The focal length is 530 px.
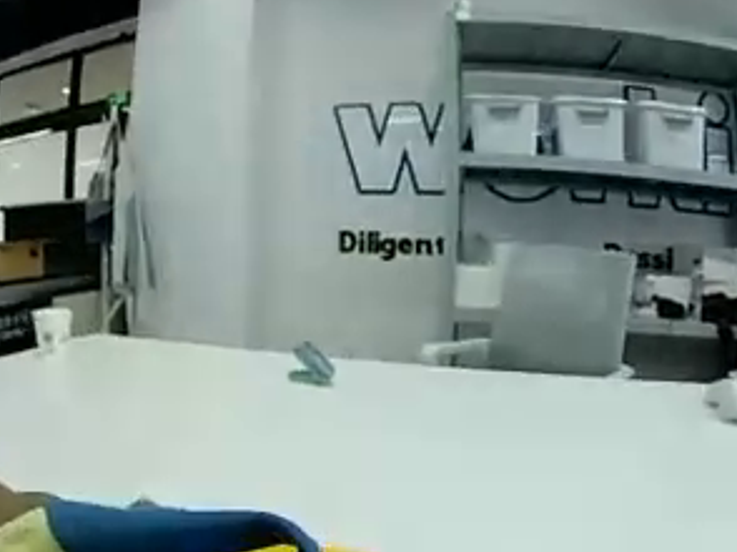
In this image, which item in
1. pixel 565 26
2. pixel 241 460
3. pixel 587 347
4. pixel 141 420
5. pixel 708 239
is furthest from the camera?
pixel 708 239

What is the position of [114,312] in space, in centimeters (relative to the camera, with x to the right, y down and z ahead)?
(-125.3, 17.2, 240.1)

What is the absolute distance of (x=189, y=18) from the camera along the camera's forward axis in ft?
7.984

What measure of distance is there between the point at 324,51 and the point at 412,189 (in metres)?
0.862

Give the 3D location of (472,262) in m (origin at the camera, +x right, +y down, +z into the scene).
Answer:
(0.452, -0.061, 2.264)

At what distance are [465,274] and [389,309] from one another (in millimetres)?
742

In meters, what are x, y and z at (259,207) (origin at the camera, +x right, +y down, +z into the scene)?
(-0.536, -0.346, 2.582)

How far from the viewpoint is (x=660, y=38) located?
176.4cm

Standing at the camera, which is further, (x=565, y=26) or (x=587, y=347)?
(x=565, y=26)

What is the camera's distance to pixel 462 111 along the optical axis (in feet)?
6.996

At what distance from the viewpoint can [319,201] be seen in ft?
8.640

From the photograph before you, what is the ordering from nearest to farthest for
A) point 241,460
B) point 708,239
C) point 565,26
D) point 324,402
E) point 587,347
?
point 241,460, point 324,402, point 587,347, point 565,26, point 708,239

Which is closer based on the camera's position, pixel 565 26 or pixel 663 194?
pixel 565 26

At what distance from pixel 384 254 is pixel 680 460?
7.053 ft

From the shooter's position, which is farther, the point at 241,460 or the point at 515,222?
the point at 515,222

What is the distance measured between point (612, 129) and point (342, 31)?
4.833 ft

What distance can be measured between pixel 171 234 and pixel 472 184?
149.2cm

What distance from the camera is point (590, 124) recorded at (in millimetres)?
1832

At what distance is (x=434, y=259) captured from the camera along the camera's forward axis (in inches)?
100.09

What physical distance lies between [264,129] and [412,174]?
0.776 metres

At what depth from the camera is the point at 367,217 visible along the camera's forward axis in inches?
102.15

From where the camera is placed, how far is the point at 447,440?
1.800ft

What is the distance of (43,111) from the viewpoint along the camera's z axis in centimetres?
343.6
